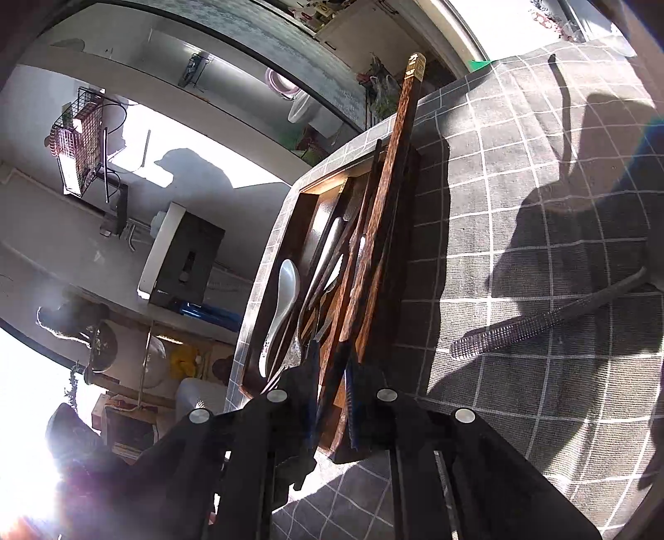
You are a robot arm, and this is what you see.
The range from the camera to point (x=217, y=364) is 113 cm.
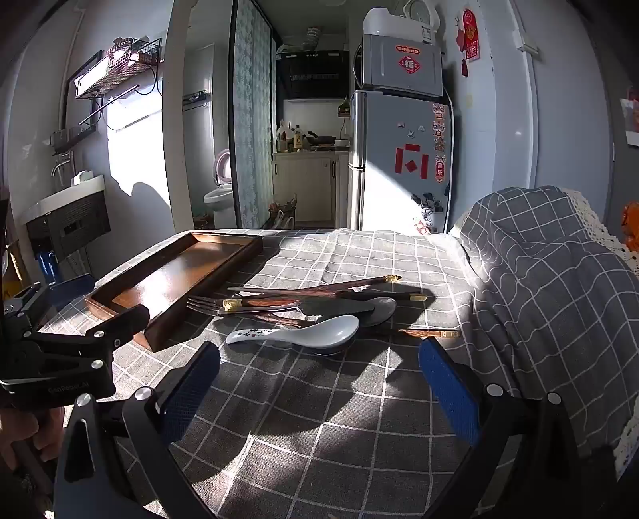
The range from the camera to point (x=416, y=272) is 36 cm.
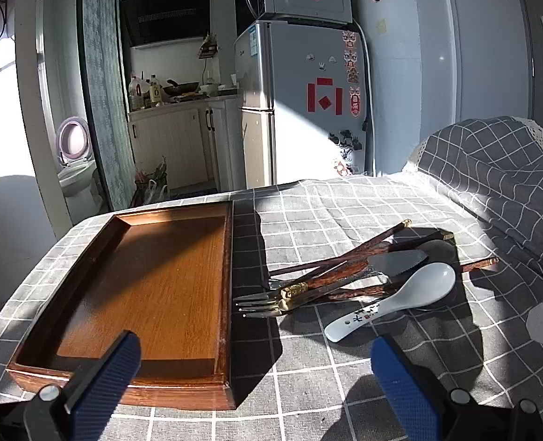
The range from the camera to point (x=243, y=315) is 23 cm.
